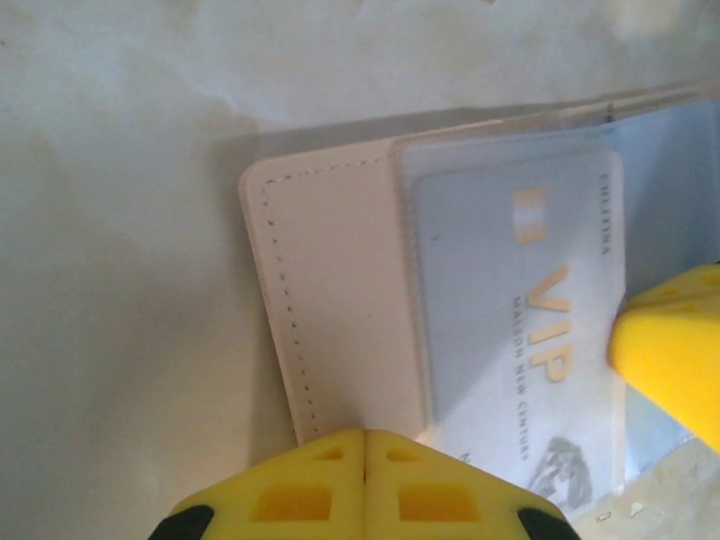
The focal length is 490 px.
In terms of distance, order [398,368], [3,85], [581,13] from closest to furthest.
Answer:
[3,85], [398,368], [581,13]

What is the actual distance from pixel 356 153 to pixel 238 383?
1.78 inches

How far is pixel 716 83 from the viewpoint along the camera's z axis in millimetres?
158

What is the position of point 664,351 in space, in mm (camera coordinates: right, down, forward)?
(67, 18, 106)

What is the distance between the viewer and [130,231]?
0.08m

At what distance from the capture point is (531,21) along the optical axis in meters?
0.12

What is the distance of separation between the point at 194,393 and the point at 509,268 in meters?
0.07

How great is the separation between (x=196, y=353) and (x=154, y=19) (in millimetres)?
53

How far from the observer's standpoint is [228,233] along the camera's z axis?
84 millimetres

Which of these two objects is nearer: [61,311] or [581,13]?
[61,311]

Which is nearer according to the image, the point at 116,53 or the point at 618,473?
the point at 116,53

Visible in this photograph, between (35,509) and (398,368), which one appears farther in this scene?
(398,368)

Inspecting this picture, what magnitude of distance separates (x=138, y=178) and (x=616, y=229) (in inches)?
4.13

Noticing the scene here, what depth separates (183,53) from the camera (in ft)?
0.26

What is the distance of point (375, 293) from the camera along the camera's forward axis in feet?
0.29

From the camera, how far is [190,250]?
8.1 centimetres

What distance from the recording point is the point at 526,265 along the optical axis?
10.5cm

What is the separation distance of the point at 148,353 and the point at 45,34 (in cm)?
4.9

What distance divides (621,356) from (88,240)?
0.375 feet

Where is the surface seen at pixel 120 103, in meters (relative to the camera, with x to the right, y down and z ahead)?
(-0.036, -0.025, 0.075)

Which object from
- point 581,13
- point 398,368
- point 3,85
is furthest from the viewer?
point 581,13

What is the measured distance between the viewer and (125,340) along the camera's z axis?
77 mm

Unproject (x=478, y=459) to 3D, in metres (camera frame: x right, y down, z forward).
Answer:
(0.025, 0.040, 0.104)
